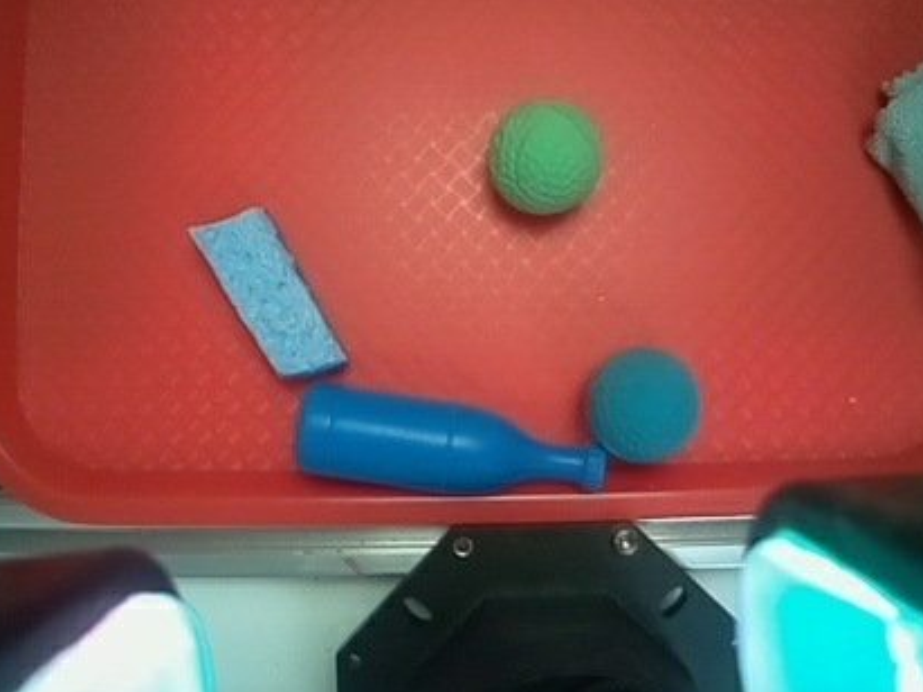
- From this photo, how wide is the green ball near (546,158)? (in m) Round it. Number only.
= 0.04
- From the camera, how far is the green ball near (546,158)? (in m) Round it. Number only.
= 0.26
